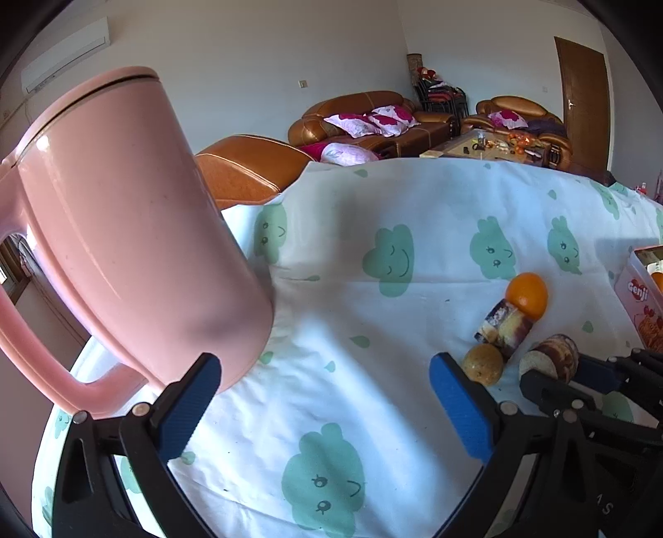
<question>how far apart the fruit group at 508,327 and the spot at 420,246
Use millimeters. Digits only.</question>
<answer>105</answer>
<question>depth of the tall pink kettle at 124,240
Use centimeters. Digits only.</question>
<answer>9.4</answer>
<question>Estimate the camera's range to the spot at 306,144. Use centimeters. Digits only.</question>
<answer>209.6</answer>
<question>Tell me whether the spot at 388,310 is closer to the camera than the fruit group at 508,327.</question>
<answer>no</answer>
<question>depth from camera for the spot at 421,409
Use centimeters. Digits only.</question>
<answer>12.0</answer>
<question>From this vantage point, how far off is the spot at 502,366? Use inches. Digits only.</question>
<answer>4.5</answer>
